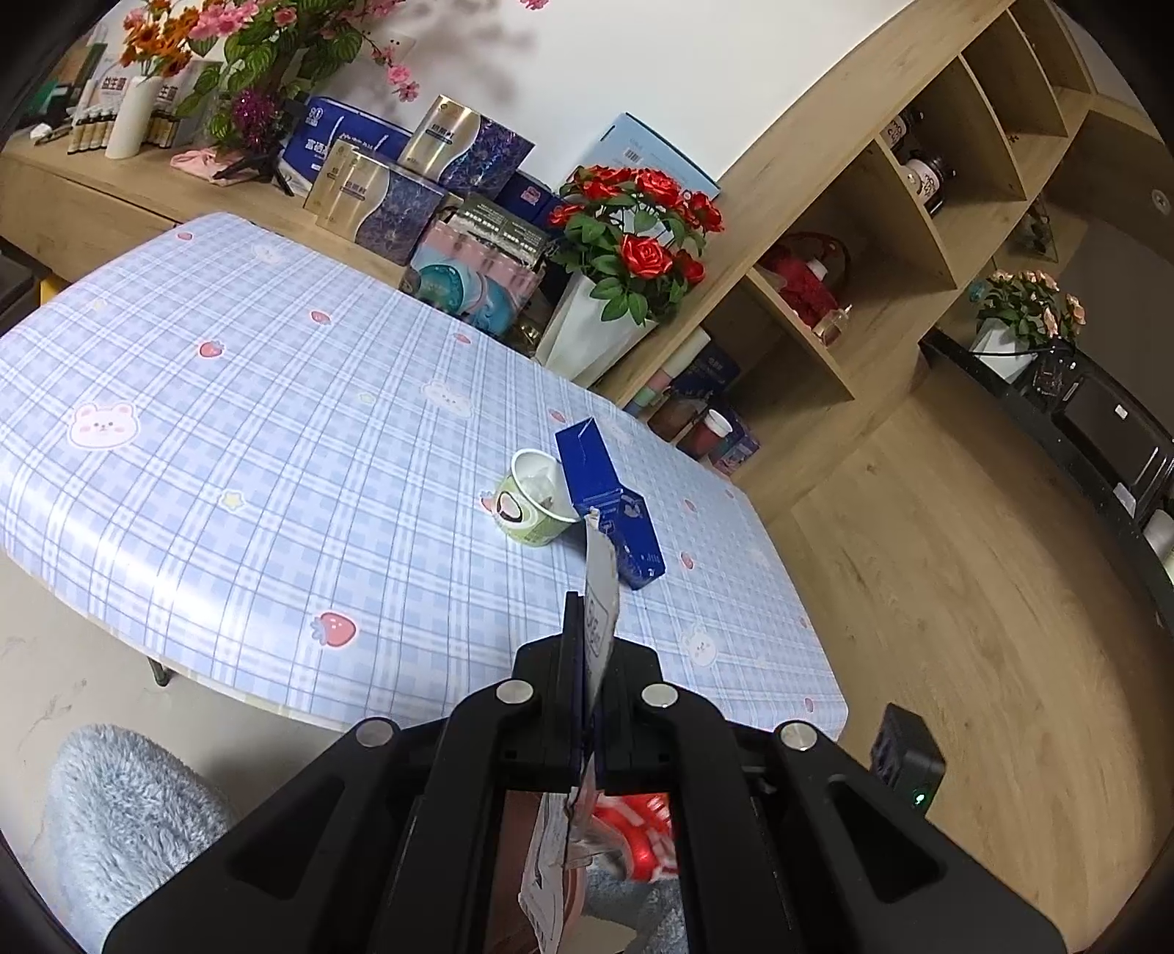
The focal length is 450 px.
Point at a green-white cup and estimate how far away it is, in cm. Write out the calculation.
Location: (533, 500)
Endpoints: (509, 471), (560, 534)
Span in the image = sqrt((560 - 509)^2 + (534 - 471)^2) = 81 px
Actual span: about 7.4 cm
Depth = focal length * actual span / span in the image = 450 * 7.4 / 81 = 41.1 cm
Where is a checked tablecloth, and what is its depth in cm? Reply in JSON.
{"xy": [257, 441], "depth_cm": 28.8}
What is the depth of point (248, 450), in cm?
27.6
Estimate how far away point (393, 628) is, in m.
0.27
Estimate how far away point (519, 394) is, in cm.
61.4
